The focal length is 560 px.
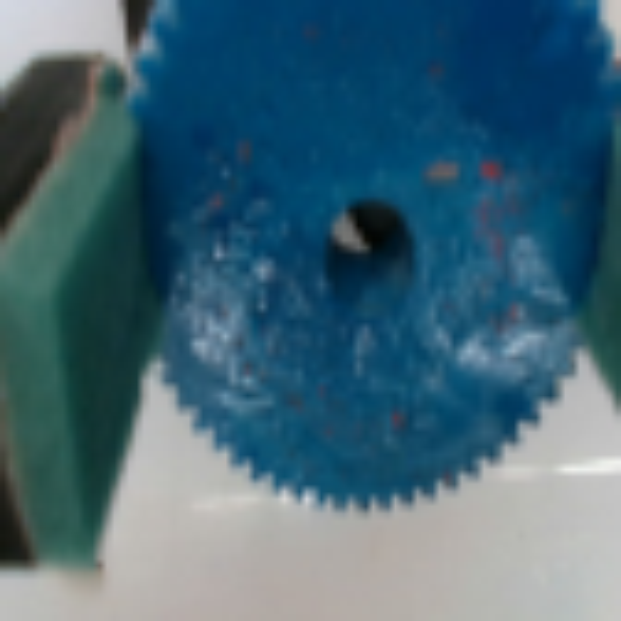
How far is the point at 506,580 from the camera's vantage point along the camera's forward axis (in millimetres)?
394

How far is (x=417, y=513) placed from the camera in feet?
1.244

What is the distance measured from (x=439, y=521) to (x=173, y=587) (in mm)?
206

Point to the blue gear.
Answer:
(351, 262)

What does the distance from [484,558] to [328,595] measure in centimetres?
12.0

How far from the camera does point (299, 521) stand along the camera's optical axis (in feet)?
1.228

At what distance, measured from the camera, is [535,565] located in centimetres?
39.3

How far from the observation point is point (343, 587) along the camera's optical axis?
39.0 centimetres

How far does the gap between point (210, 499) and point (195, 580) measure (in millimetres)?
80

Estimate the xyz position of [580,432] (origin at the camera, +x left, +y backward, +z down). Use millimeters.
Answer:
(-188, -367, 86)

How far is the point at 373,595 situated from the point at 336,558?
0.153ft

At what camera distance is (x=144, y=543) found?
0.377m

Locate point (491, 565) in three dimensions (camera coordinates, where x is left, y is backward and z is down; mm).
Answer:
(-135, -391, 194)

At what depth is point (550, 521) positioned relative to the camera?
0.386 metres

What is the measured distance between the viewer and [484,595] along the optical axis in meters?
0.396
